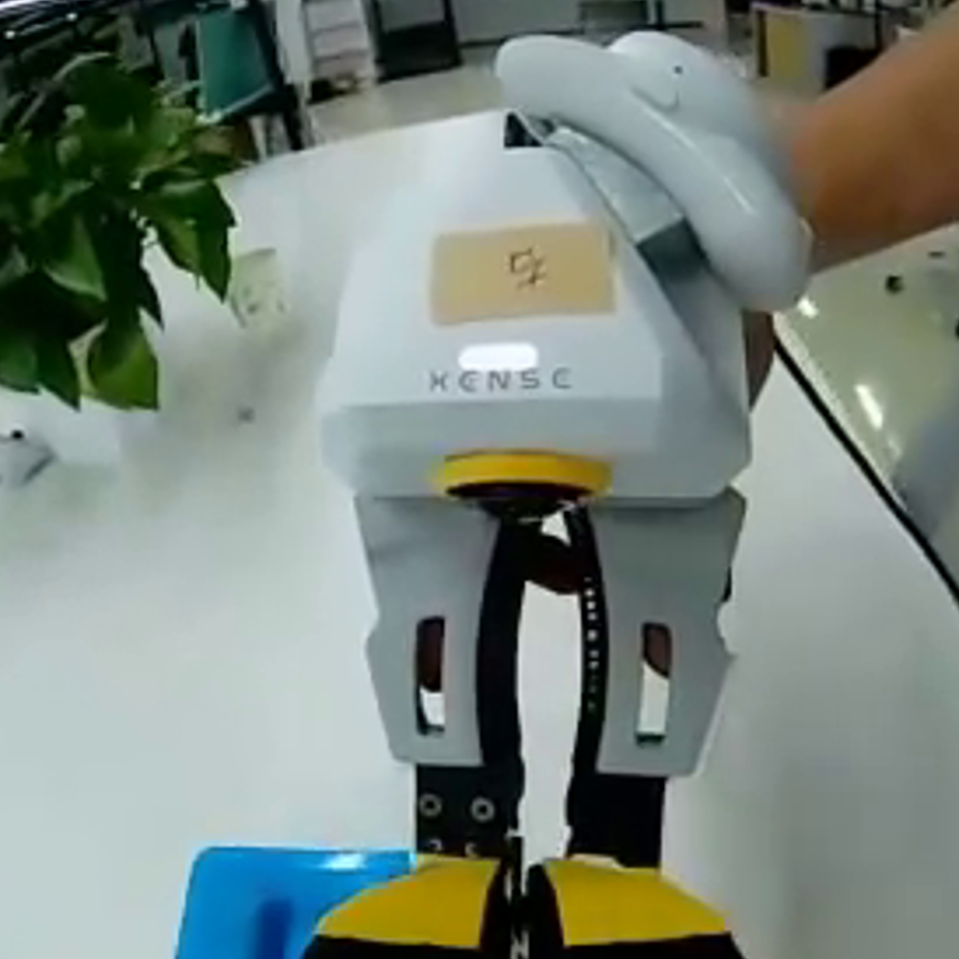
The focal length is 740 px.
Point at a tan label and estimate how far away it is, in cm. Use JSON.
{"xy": [551, 264], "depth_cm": 9.7}
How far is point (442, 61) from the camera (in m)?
5.602
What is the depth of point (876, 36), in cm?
377.8
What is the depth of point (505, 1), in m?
5.241
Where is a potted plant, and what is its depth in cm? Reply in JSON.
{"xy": [47, 218], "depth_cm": 40.3}
